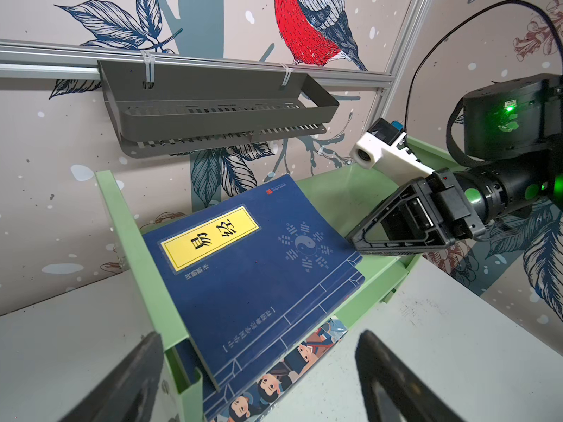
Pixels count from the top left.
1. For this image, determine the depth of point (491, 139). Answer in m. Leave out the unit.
0.250
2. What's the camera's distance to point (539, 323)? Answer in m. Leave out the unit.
0.691
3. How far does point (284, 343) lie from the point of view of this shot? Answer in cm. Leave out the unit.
17.8
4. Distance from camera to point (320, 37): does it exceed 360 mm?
yes
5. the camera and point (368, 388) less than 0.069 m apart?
no
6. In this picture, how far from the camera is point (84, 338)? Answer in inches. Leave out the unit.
16.0
